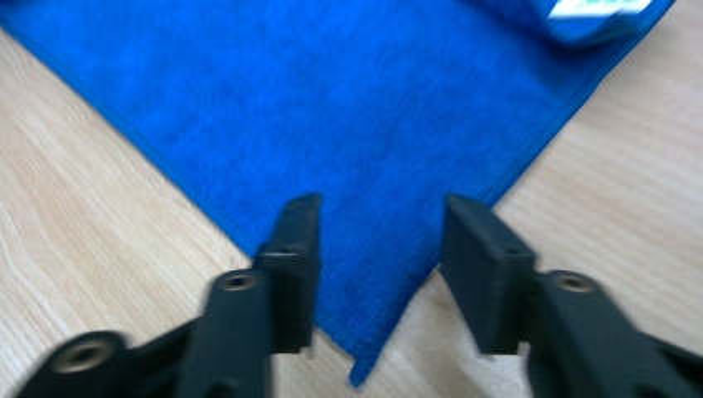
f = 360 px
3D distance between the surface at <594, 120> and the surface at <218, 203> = 16 centimetres.
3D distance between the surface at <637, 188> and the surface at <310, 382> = 14 centimetres.
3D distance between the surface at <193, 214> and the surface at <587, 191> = 15 centimetres.
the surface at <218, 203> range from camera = 14 centimetres.
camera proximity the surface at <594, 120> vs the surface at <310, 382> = The surface at <310, 382>.
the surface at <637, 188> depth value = 13 centimetres.
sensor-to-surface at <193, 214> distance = 14 centimetres.
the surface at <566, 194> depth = 13 centimetres.
